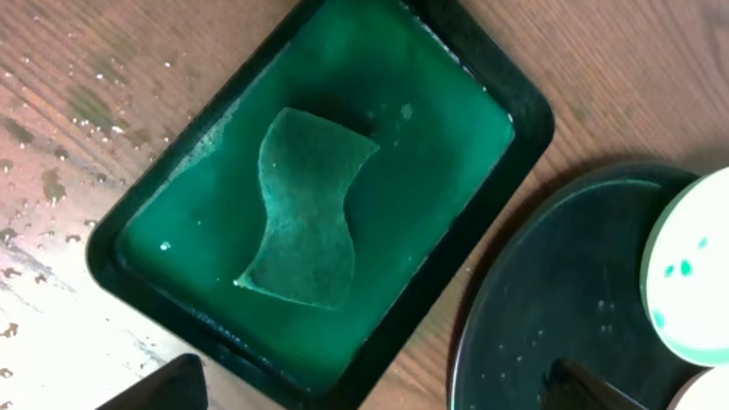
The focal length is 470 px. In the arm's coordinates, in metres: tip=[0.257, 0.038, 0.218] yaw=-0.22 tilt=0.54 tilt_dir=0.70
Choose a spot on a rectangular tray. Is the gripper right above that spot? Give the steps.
Rectangular tray: at (321, 407)
Spot straight below the gripper: (254, 257)
Gap right in the image ≈ 0.045 m
Gap up in the image ≈ -0.106 m
Image right, in the arm's axes = (cos(yaw), sin(yaw)) = (cos(-0.22), sin(-0.22)) = (0.976, -0.218)
Image up, in the arm's axes = (-sin(yaw), cos(yaw)) = (0.218, 0.976)
Move = gap right × image right + gap up × image up = 0.045 × (0.976, -0.218) + (-0.106) × (0.218, 0.976) = (0.021, -0.113) m
Target = tip + move = (0.257, 0.038) + (0.021, -0.113) = (0.278, -0.075) m
Distance to move = √(0.021² + (-0.113)²) = 0.115 m
Lined up (within 0.02 m)? 0.115 ≥ 0.02, so no
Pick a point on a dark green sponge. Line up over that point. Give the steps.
Dark green sponge: at (316, 154)
Spot straight below the gripper: (254, 257)
Gap right in the image ≈ 0.036 m
Gap up in the image ≈ 0.064 m
Image right, in the arm's axes = (cos(yaw), sin(yaw)) = (cos(-0.22), sin(-0.22)) = (0.976, -0.218)
Image up, in the arm's axes = (-sin(yaw), cos(yaw)) = (0.218, 0.976)
Move = gap right × image right + gap up × image up = 0.036 × (0.976, -0.218) + 0.064 × (0.218, 0.976) = (0.049, 0.055) m
Target = tip + move = (0.257, 0.038) + (0.049, 0.055) = (0.306, 0.093) m
Distance to move = √(0.049² + 0.055²) = 0.074 m
Lined up already (within 0.02 m)? 0.074 ≥ 0.02, so no
